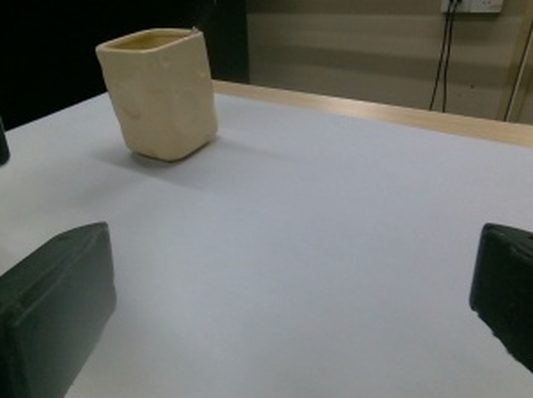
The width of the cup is 9.9 centimetres.
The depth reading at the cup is 33.8 centimetres.
